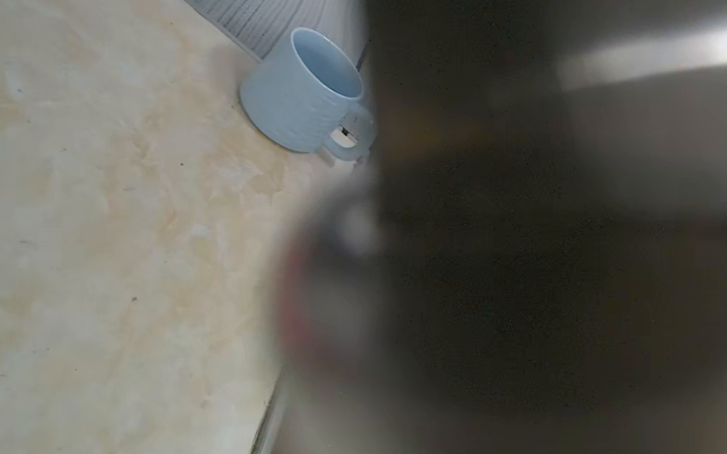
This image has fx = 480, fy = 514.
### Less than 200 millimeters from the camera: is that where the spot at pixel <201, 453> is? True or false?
False

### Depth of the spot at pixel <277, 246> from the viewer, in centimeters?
46.7

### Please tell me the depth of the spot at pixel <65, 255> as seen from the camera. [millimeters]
358

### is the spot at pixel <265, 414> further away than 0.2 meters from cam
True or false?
True

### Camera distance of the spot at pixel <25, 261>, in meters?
0.343

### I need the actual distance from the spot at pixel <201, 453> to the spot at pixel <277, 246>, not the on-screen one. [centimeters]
16.7

